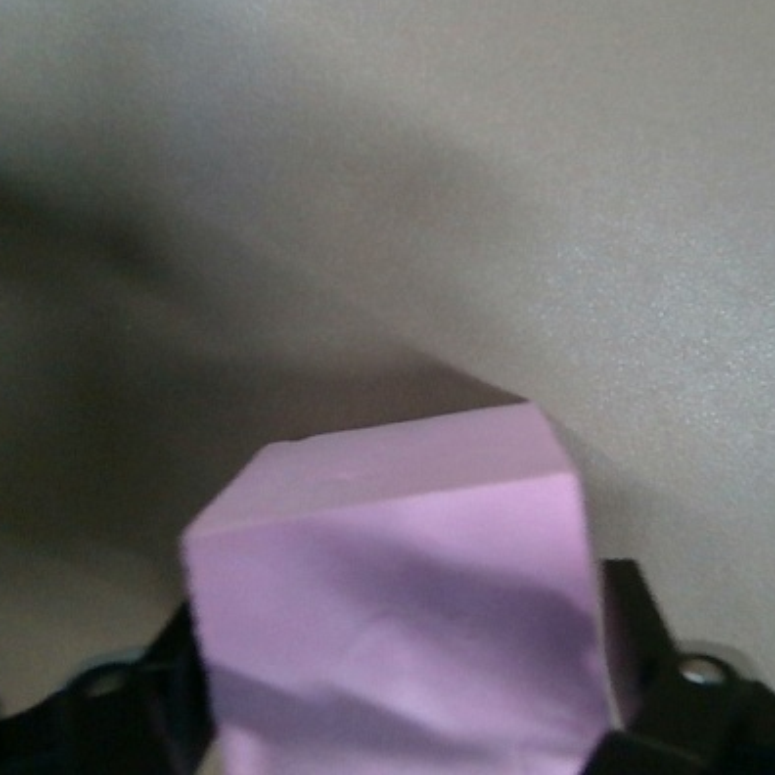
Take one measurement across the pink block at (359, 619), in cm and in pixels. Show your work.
Actual size ~ 6.3 cm
Endpoints: (203, 645), (593, 581)
Apparent size = sqrt((593 - 203)**2 + (645 - 581)**2) = 395 px
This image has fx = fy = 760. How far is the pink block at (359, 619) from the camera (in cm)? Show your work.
Distance = focal length * actual size / apparent size = 760 * 6.3 / 395 = 12.1 cm
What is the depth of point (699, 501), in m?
0.178
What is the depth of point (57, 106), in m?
0.168
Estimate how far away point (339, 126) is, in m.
0.170
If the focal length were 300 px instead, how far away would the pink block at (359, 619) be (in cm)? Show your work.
Distance = focal length * actual size / apparent size = 300 * 6.3 / 395 = 4.8 cm
